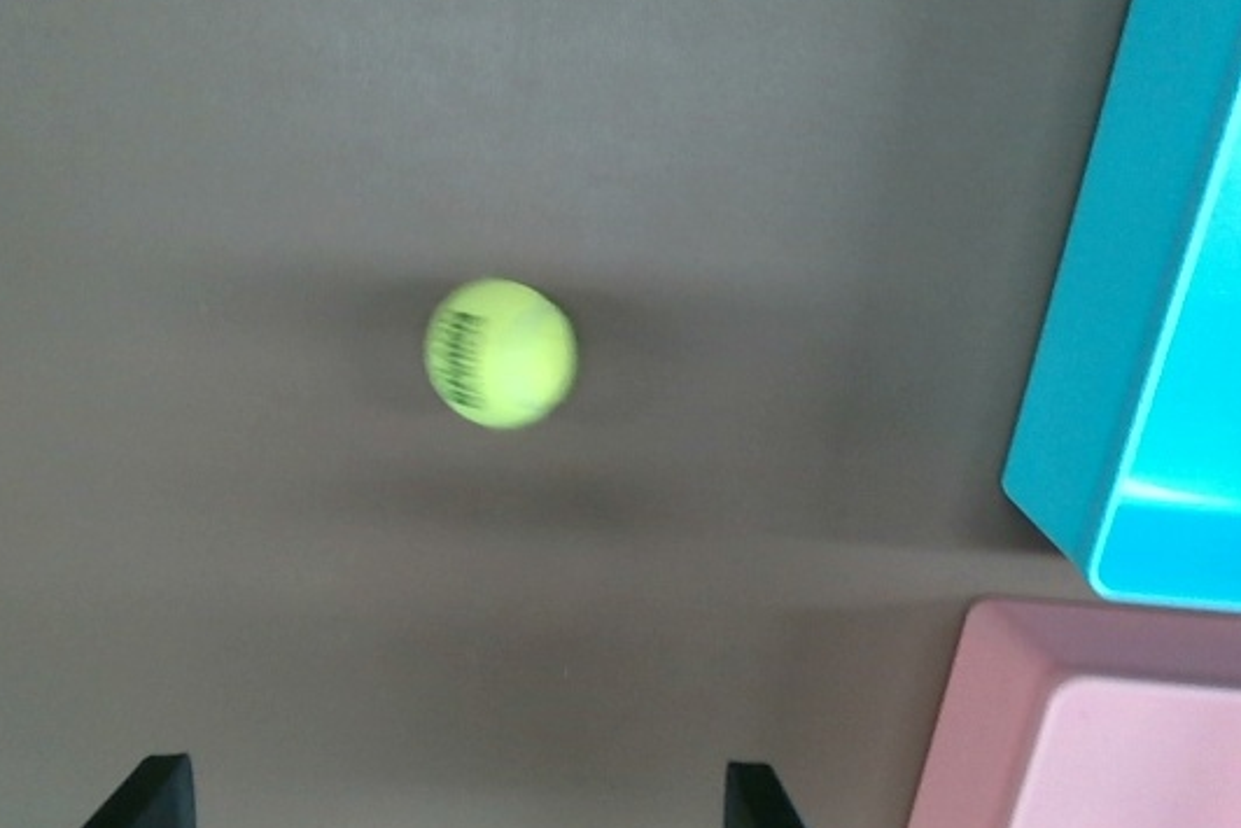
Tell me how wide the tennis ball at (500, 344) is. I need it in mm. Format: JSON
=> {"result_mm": 70}
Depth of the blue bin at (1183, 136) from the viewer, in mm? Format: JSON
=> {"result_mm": 358}
